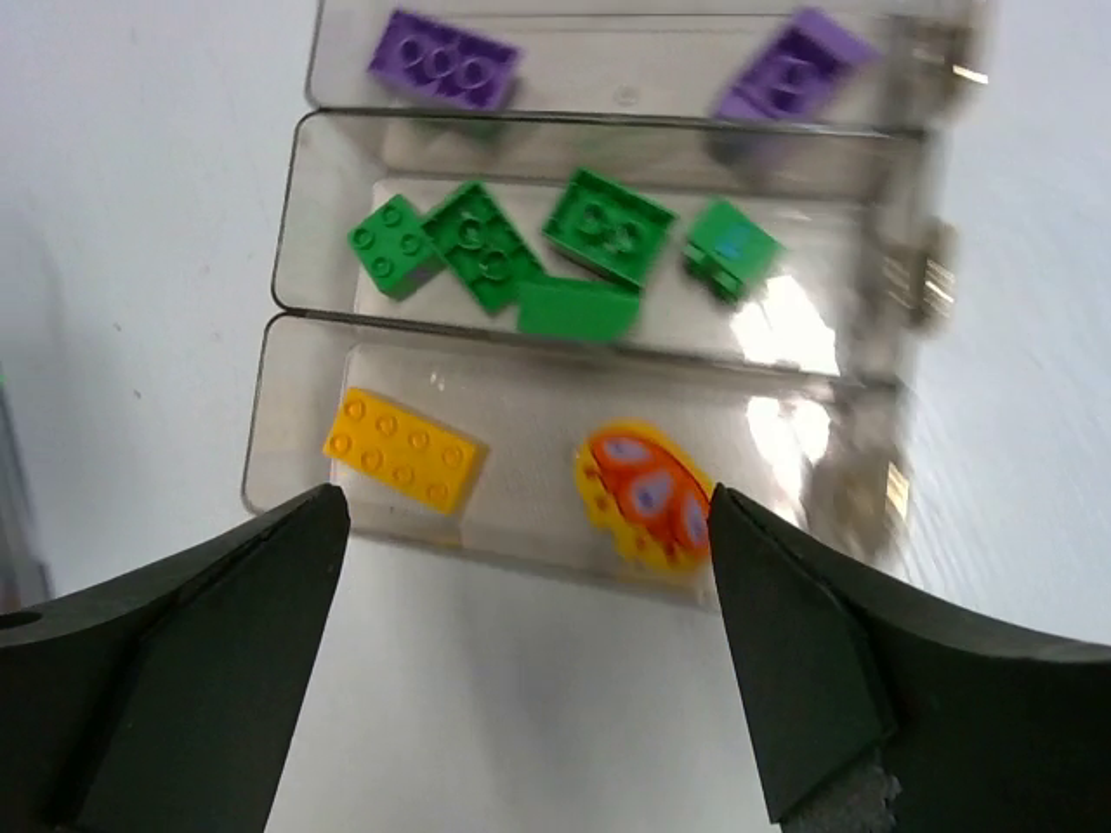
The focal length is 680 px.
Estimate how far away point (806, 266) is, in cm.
27.4
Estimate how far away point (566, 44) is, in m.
0.301
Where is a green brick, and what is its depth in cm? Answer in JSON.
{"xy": [391, 243], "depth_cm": 29.2}
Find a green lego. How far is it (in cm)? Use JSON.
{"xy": [479, 243], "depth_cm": 28.4}
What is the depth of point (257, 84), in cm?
33.8
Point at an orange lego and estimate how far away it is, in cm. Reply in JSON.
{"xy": [379, 438], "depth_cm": 28.9}
